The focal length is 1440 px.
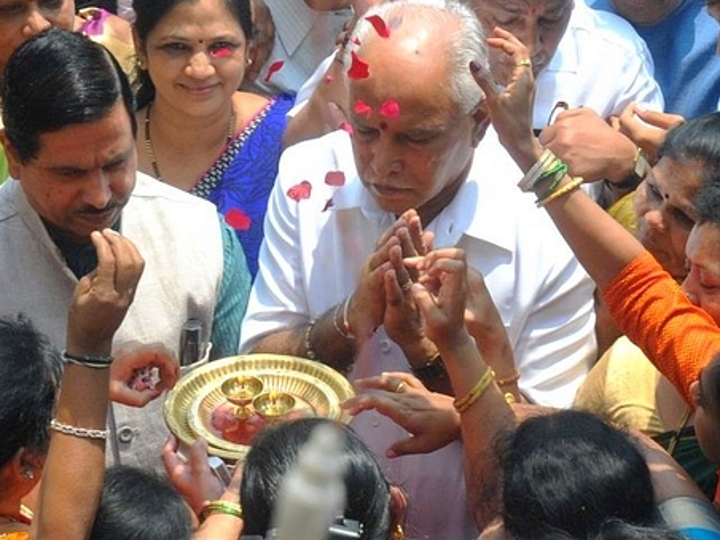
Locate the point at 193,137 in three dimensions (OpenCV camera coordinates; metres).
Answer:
(-0.56, -0.45, 4.88)

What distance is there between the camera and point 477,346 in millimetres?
3678

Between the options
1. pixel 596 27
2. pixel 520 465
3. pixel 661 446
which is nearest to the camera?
pixel 520 465

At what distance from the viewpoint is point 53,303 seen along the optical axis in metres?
3.82

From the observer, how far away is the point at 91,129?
145 inches

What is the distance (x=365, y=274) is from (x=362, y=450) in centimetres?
89

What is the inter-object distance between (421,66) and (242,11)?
1084 millimetres

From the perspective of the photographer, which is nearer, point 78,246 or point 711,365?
point 711,365

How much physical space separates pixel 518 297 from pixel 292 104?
146cm

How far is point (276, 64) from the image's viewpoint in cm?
553

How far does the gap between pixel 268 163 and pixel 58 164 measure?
50.0 inches

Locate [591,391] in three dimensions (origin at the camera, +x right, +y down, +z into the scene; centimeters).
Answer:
(61, 32, 376)

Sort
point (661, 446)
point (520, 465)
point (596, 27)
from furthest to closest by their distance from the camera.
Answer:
point (596, 27) > point (661, 446) > point (520, 465)

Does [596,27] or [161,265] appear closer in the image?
[161,265]

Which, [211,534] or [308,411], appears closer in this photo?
[211,534]

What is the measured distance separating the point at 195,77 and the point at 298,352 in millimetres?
1236

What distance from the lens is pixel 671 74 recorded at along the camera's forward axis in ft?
17.7

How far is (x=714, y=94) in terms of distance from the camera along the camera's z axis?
5.33 meters

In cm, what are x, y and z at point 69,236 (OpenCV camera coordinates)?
(-78, -9, 387)

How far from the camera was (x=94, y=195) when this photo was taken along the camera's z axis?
372cm

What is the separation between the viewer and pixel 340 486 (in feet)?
9.06

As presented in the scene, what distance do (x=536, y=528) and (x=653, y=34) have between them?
3072 mm

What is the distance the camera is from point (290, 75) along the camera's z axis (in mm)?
5535
